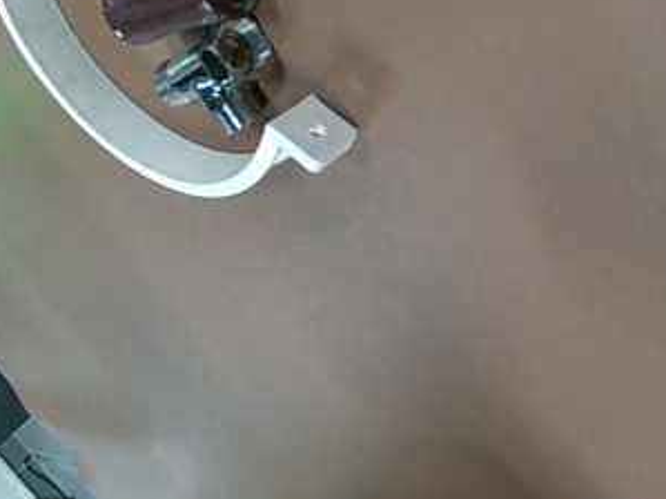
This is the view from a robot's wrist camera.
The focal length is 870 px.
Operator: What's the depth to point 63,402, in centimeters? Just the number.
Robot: 77.7
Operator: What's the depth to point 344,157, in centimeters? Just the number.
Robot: 34.1
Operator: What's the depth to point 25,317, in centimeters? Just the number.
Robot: 69.2
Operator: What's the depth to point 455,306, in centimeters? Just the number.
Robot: 35.8
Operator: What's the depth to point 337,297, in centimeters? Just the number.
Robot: 40.8
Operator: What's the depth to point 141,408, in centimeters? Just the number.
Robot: 66.7
